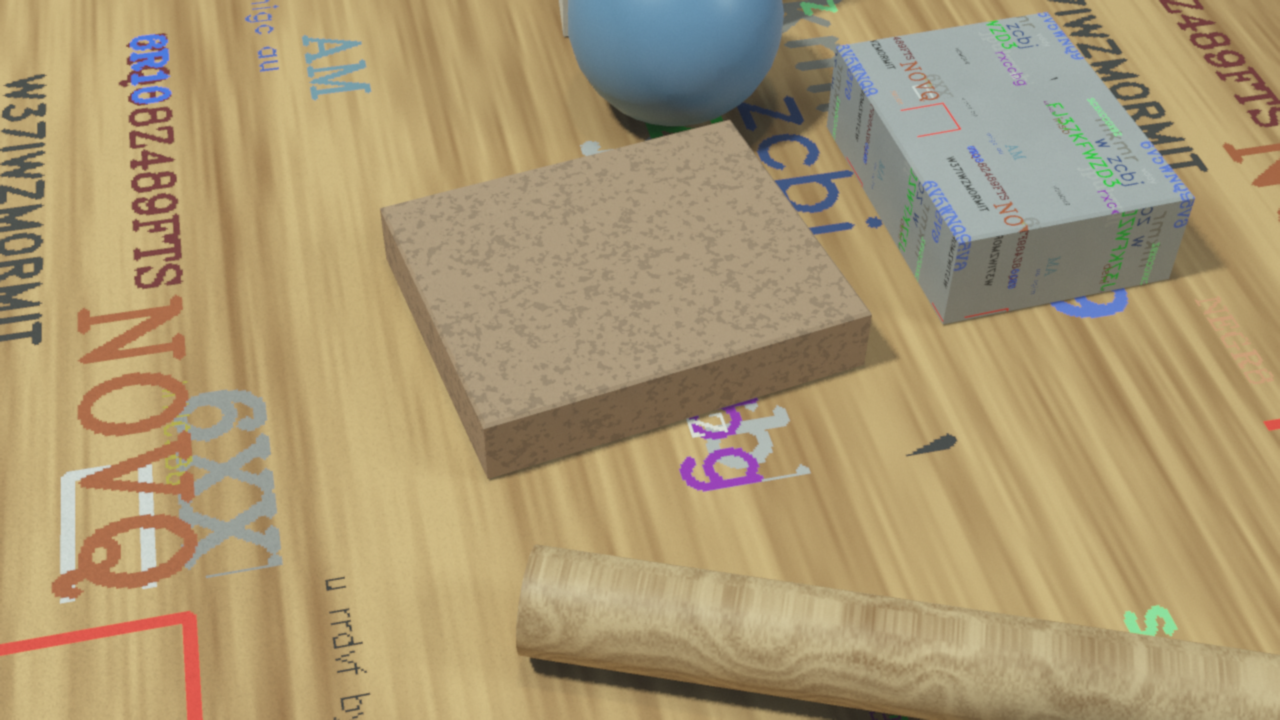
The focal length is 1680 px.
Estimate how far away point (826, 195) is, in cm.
48.9
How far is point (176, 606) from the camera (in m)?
0.385
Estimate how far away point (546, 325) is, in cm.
42.2
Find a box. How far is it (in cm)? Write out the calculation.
Location: (619, 294)
Opposite edges: (426, 345), (809, 229)
Size in the image = √((809 − 426)² + (345 − 229)²) = 400 px
Real size ≈ 10.6 cm
Distance = focal length × real size / size in the image = 1680 × 10.6 / 400 = 44.5 cm
